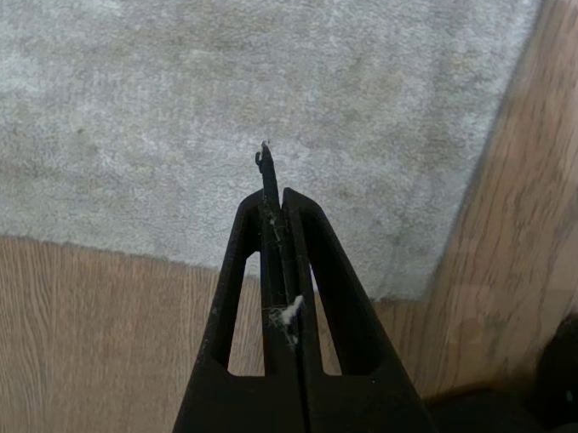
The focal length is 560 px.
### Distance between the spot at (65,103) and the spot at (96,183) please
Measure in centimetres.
A straight line from the spot at (65,103) to the spot at (96,183) would be 7.3 centimetres long.

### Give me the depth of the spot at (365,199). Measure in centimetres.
Along the camera's viewing axis, the spot at (365,199) is 49.1 centimetres out.

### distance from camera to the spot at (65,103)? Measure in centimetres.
From where the picture was taken, the spot at (65,103) is about 44.5 centimetres away.

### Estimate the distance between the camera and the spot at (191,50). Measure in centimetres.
The distance between the lens and the spot at (191,50) is 43.9 centimetres.

